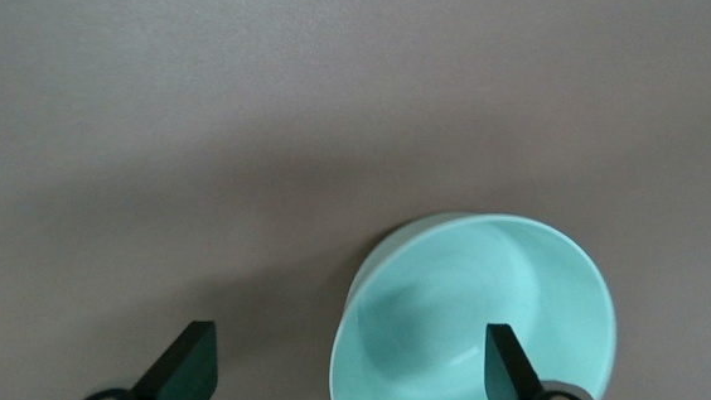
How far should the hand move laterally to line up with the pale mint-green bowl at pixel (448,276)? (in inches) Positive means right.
+1.6
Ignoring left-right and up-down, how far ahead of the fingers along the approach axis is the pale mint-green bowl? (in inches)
2.7
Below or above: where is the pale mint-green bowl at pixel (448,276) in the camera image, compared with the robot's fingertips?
above
